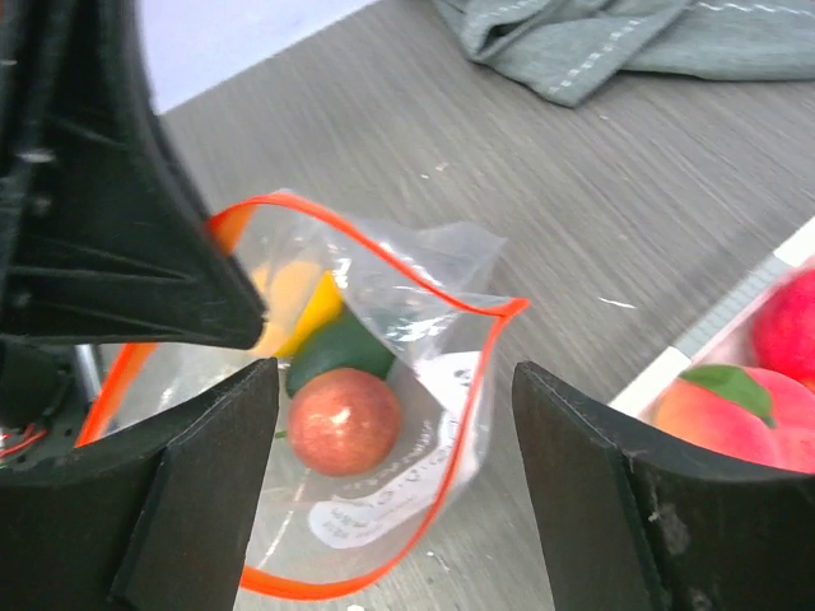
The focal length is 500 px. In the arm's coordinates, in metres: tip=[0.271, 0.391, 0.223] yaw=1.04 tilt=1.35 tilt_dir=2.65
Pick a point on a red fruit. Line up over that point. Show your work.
Red fruit: at (782, 336)
Going straight down, the gripper lands at: (444, 478)
Error right in the image ≈ 0.195 m
Error up in the image ≈ 0.061 m
Image right, in the arm's axes = (cos(yaw), sin(yaw)) = (cos(1.04), sin(1.04)) = (0.506, 0.862)
Image up, in the arm's axes = (-sin(yaw), cos(yaw)) = (-0.862, 0.506)
Move = error right * image right + error up * image up = 0.195 * (0.506, 0.862) + 0.061 * (-0.862, 0.506) = (0.046, 0.199) m
New position = tip + move = (0.271, 0.391) + (0.046, 0.199) = (0.317, 0.590) m
Distance to move = sqrt(0.046^2 + 0.199^2) = 0.204 m
Lined up before the move (within 0.02 m)? 0.204 >= 0.02, so no
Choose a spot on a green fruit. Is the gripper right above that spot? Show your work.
Green fruit: at (340, 344)
Going straight down, the gripper lands at: (444, 478)
Error right in the image ≈ -0.060 m
Error up in the image ≈ 0.076 m
Image right, in the arm's axes = (cos(yaw), sin(yaw)) = (cos(1.04), sin(1.04)) = (0.506, 0.862)
Image up, in the arm's axes = (-sin(yaw), cos(yaw)) = (-0.862, 0.506)
Move = error right * image right + error up * image up = -0.060 * (0.506, 0.862) + 0.076 * (-0.862, 0.506) = (-0.096, -0.013) m
New position = tip + move = (0.271, 0.391) + (-0.096, -0.013) = (0.175, 0.378) m
Distance to move = sqrt((-0.096)^2 + (-0.013)^2) = 0.097 m
Lined up (within 0.02 m)? 0.097 >= 0.02, so no
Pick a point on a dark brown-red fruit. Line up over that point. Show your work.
Dark brown-red fruit: at (347, 414)
Going straight down, the gripper lands at: (444, 478)
Error right in the image ≈ -0.042 m
Error up in the image ≈ 0.018 m
Image right, in the arm's axes = (cos(yaw), sin(yaw)) = (cos(1.04), sin(1.04)) = (0.506, 0.862)
Image up, in the arm's axes = (-sin(yaw), cos(yaw)) = (-0.862, 0.506)
Move = error right * image right + error up * image up = -0.042 * (0.506, 0.862) + 0.018 * (-0.862, 0.506) = (-0.037, -0.027) m
New position = tip + move = (0.271, 0.391) + (-0.037, -0.027) = (0.234, 0.364) m
Distance to move = sqrt((-0.037)^2 + (-0.027)^2) = 0.046 m
Lined up before the move (within 0.02 m)? 0.046 >= 0.02, so no
